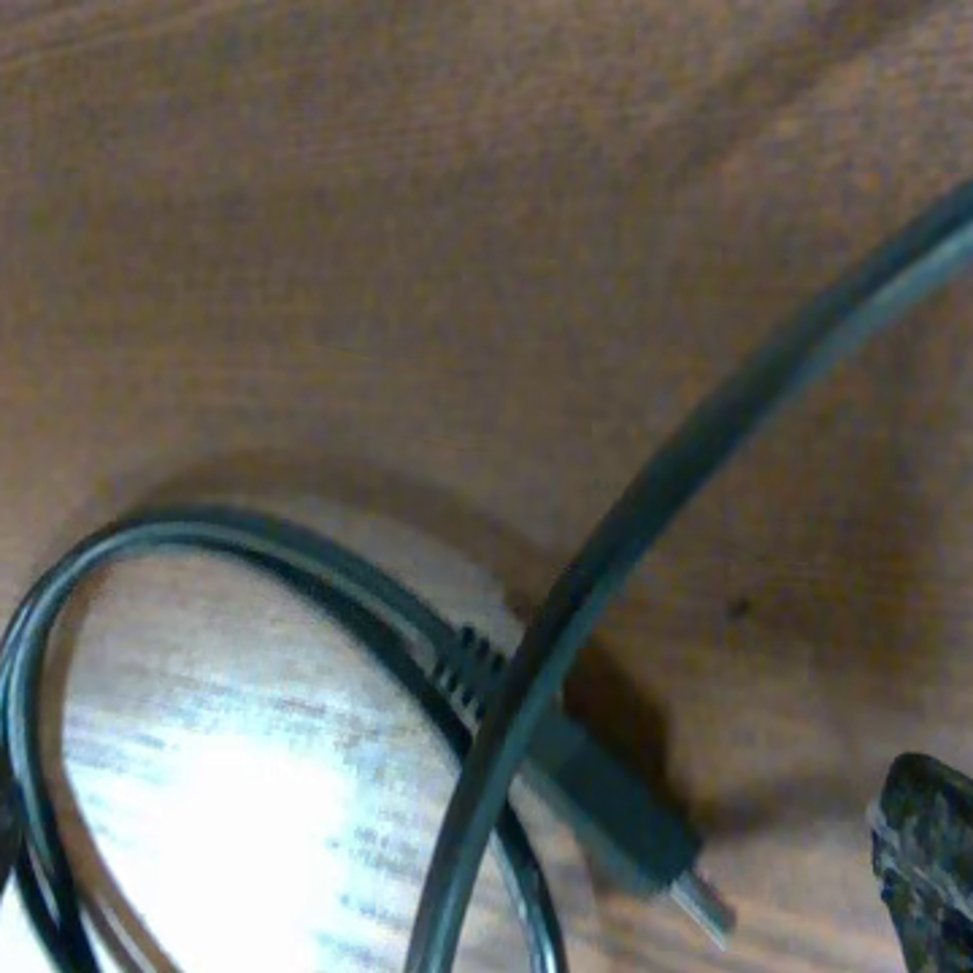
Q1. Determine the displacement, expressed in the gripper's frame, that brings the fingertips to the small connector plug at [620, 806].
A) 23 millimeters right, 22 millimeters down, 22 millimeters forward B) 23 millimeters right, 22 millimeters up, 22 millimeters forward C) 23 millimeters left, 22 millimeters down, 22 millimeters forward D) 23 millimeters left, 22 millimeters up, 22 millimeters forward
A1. A) 23 millimeters right, 22 millimeters down, 22 millimeters forward

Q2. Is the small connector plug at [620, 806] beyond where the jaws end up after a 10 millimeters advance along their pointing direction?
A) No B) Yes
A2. B) Yes

